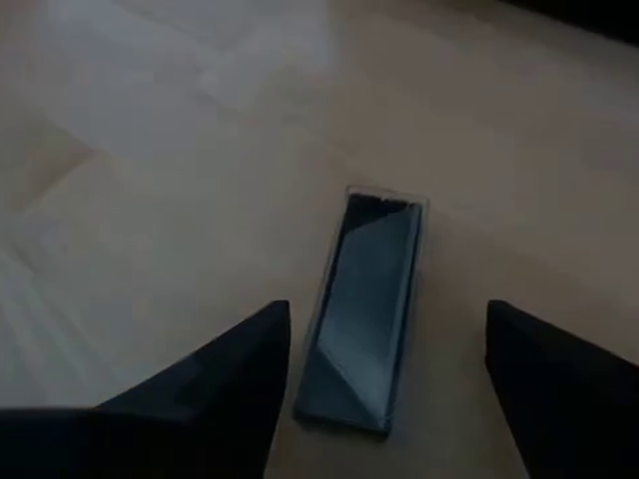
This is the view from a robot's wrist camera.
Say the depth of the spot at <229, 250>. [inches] 5.2
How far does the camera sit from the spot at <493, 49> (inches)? 6.9
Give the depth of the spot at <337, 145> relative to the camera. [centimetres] 15.1
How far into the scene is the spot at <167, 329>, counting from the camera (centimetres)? 12.0
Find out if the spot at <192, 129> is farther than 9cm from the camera yes
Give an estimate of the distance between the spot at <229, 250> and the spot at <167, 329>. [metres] 0.028
